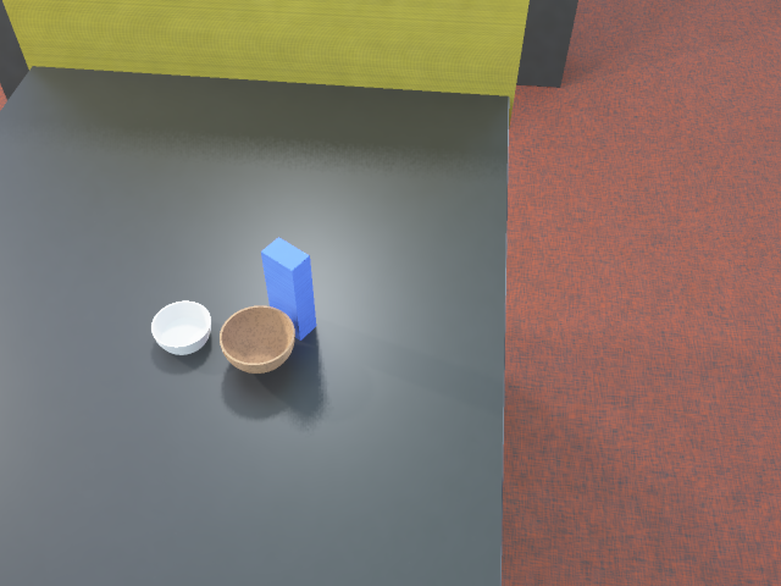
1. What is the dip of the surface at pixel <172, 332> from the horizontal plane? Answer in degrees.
0
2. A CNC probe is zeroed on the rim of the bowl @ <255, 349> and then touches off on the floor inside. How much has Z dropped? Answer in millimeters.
55
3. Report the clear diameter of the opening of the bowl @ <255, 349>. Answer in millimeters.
105
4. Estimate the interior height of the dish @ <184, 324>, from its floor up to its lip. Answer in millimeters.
29
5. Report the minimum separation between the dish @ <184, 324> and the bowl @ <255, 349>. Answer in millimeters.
34
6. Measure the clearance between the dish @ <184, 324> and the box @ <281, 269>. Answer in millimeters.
93
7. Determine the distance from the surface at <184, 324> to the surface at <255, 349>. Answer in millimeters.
128
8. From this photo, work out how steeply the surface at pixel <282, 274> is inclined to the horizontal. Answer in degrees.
89
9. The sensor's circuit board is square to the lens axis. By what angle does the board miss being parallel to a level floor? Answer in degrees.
41
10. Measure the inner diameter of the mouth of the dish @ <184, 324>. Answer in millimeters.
86
